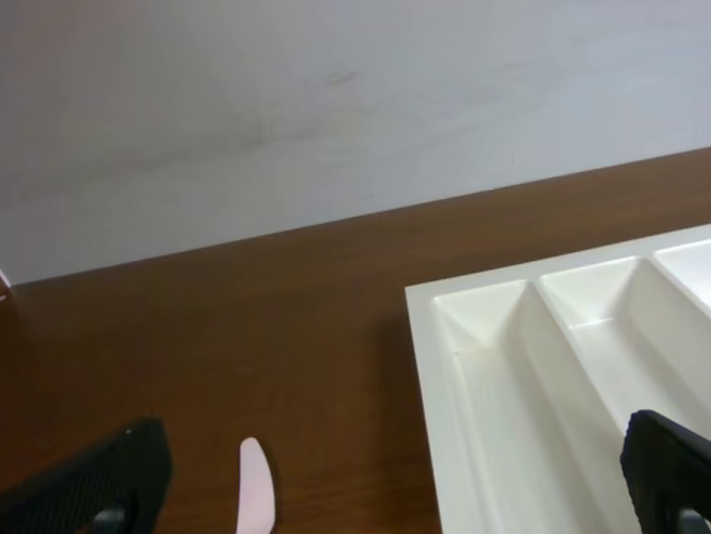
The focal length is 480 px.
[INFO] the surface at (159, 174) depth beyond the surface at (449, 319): 26.2 cm
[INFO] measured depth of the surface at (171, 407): 39.0 cm
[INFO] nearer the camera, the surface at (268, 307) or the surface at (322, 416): the surface at (322, 416)
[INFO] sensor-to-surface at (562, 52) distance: 51.7 cm
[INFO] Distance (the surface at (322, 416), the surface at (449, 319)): 11.3 cm
